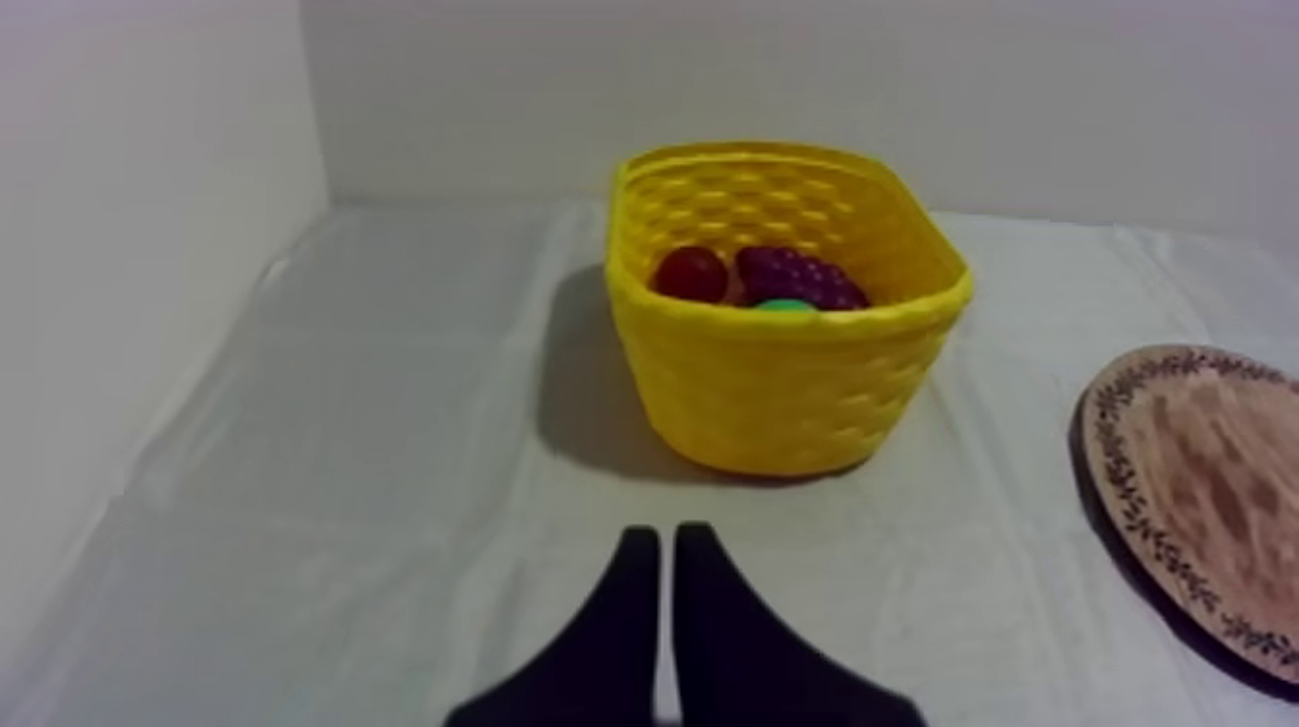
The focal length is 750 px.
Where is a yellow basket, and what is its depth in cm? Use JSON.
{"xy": [778, 389], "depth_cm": 34.7}
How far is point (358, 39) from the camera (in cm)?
62.4
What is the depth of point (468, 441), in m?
0.43
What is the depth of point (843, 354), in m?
0.34
